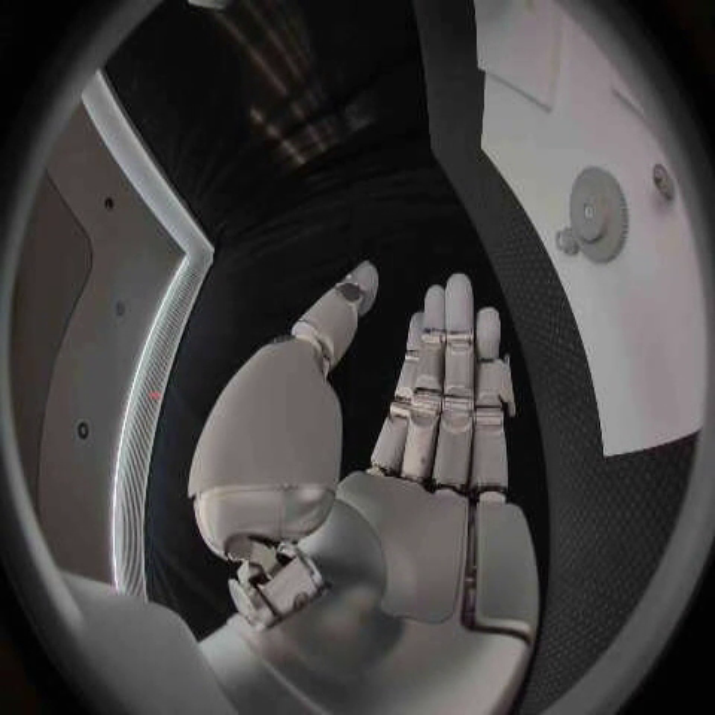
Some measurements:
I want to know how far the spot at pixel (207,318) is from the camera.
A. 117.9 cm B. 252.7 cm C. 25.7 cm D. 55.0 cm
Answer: A. 117.9 cm
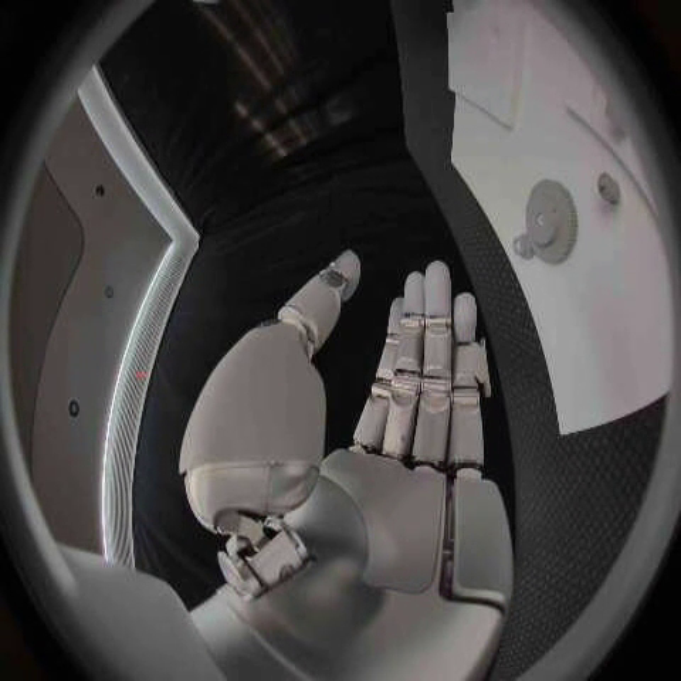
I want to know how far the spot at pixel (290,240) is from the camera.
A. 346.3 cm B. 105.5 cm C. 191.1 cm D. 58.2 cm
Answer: B. 105.5 cm
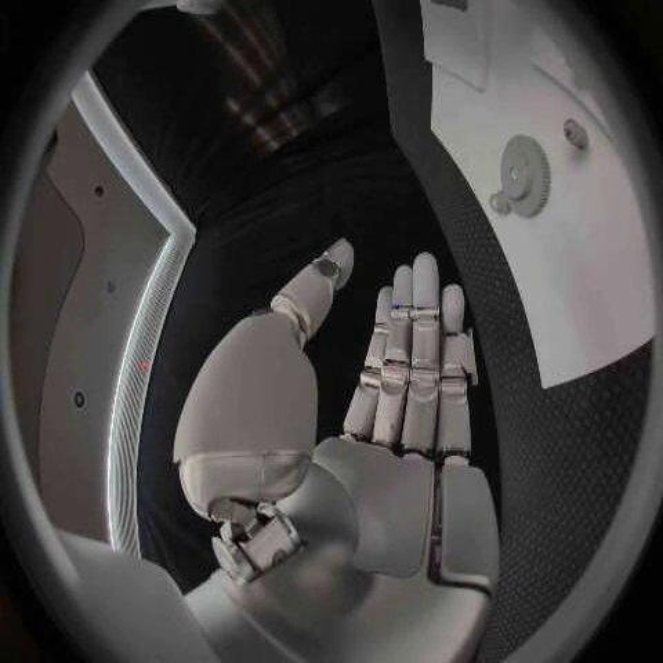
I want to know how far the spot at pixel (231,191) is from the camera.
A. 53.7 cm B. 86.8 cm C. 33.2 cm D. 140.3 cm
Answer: D. 140.3 cm
